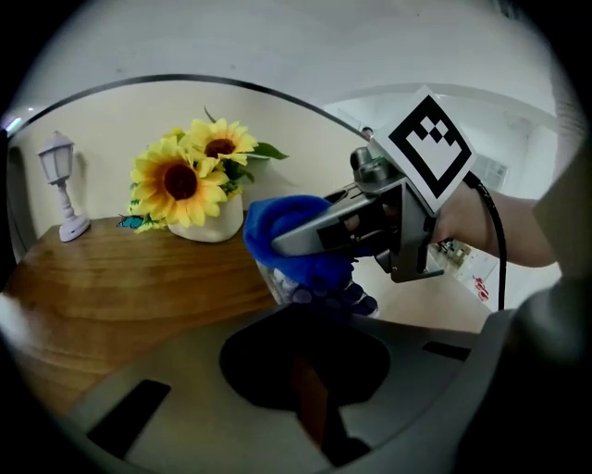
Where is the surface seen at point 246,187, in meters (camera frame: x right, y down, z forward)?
(-0.115, -0.107, 0.292)

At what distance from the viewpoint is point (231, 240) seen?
0.21m

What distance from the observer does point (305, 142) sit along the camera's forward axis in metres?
0.30

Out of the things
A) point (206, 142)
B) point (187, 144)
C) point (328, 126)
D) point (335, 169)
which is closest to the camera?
point (187, 144)

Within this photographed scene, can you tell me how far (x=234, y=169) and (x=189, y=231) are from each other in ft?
0.38

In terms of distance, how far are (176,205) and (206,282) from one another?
0.301ft

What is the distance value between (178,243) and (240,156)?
0.512 feet

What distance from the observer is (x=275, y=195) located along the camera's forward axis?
33.7 cm

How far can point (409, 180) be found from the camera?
82 mm

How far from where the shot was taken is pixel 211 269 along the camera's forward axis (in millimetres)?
153

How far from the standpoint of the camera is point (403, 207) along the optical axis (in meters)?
0.09

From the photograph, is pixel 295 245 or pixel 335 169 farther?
pixel 335 169

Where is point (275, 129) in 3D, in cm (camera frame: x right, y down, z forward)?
(-4.9, -22.7, 25.3)

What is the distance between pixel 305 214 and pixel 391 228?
0.08 m

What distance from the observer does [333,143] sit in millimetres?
332

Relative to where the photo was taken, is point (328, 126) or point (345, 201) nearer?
point (345, 201)

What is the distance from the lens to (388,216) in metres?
0.11
